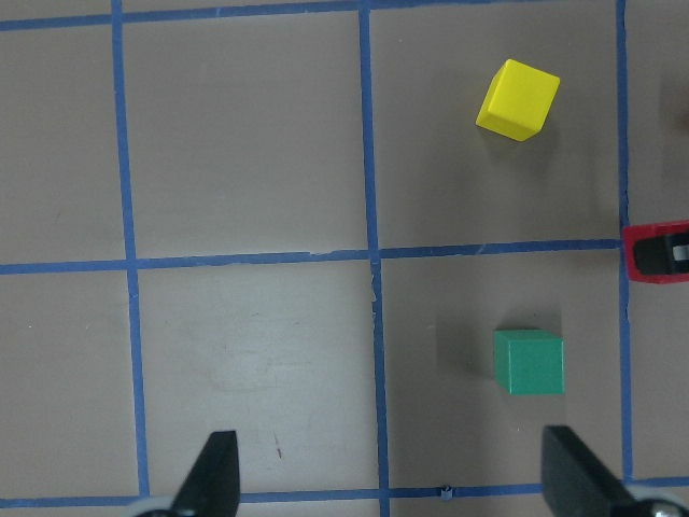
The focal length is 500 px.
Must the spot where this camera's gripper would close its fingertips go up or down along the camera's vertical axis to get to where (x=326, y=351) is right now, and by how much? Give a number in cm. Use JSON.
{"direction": "down", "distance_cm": 3.2}

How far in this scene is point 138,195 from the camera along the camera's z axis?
489 millimetres

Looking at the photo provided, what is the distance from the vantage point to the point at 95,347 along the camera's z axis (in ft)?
1.63

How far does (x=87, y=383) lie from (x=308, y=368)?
222 mm

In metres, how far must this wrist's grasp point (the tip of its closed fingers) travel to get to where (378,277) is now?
0.33

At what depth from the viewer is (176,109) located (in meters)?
0.48

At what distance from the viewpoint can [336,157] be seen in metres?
0.48

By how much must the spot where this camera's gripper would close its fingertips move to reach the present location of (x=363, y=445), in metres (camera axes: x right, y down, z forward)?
(0.003, 0.126, 0.336)

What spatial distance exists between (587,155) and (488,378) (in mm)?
235

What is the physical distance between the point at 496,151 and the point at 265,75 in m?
0.23

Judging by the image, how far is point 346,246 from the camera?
1.598 feet

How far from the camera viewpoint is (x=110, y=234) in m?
0.49

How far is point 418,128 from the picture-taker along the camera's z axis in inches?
18.91

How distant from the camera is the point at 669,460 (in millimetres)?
490

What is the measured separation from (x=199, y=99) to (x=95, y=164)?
0.12 meters

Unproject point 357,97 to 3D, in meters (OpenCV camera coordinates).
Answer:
(0.010, -0.157, 0.480)

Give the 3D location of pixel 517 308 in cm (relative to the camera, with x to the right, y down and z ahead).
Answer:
(16.5, 4.7, 48.6)

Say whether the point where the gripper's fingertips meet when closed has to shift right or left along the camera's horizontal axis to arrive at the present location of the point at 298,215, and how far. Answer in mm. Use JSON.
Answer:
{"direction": "left", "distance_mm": 60}

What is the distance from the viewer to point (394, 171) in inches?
19.01

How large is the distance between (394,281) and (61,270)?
0.33m

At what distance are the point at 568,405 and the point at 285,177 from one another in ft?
1.17

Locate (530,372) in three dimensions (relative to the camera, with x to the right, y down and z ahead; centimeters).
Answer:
(16.0, 9.8, 43.8)
